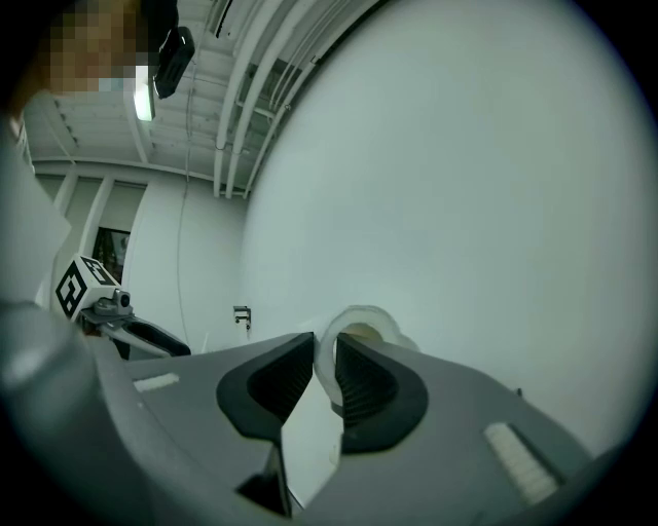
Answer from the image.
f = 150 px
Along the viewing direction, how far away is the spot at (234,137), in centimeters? The spot at (234,137) sits about 113.0 cm away.
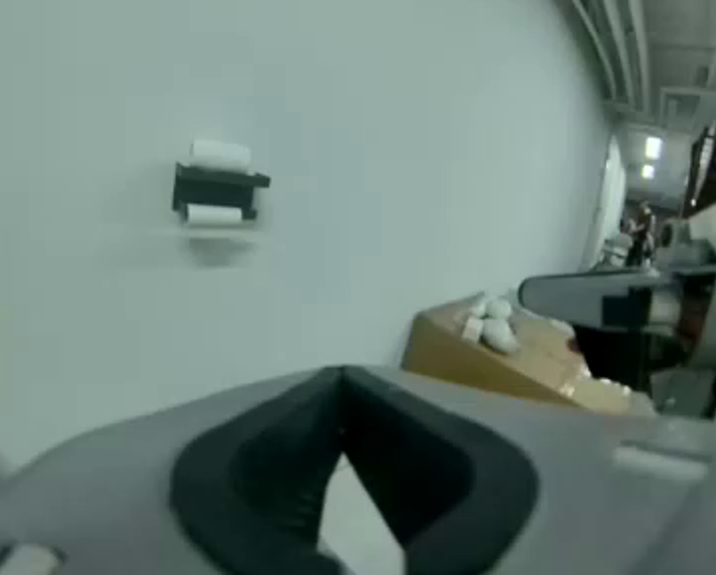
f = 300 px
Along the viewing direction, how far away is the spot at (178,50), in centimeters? The spot at (178,50) sits about 37.4 cm away.
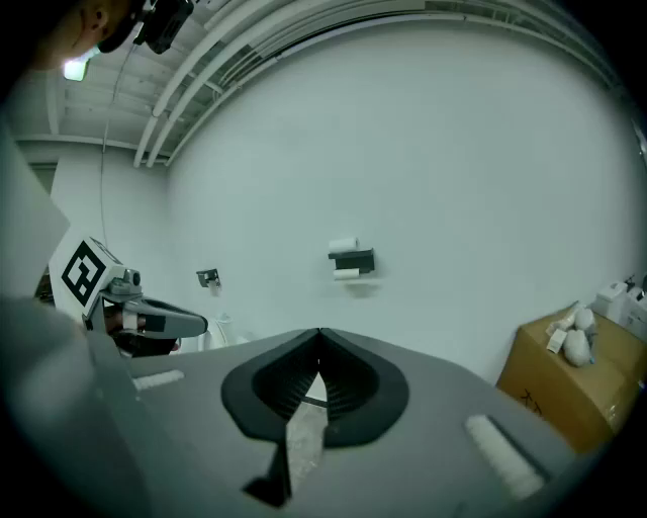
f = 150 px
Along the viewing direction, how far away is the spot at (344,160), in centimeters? The spot at (344,160) sits about 61.5 cm away.
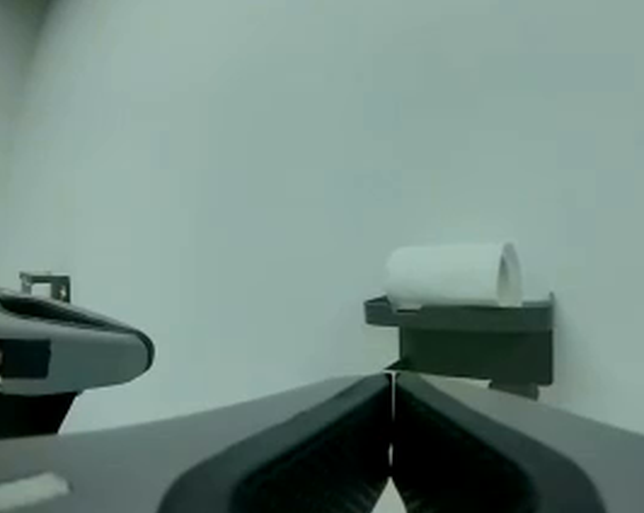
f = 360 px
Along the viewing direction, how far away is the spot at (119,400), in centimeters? The spot at (119,400) sits about 78.3 cm away.
